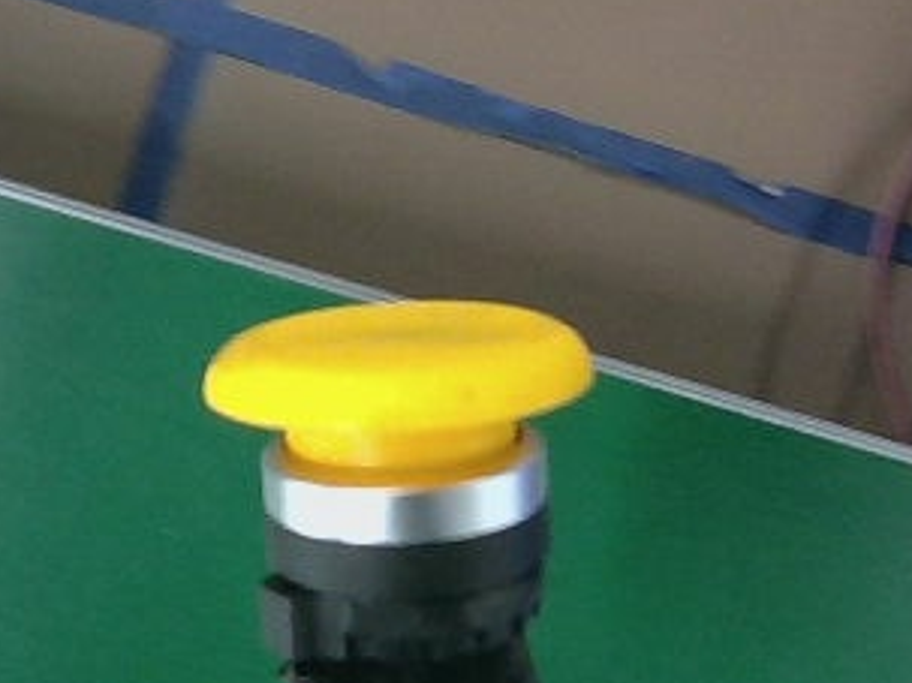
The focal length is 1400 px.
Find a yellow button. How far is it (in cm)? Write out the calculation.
Location: (410, 389)
Opposite edges: (206, 392), (582, 392)
Size in the image = 582 − 206 = 376 px
Actual size ≈ 3.8 cm
Distance = focal length × actual size ÷ size in the image = 1400 × 3.8 ÷ 376 = 14.1 cm
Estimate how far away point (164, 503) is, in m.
0.249
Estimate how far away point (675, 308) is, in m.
0.311
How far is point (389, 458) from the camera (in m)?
0.135
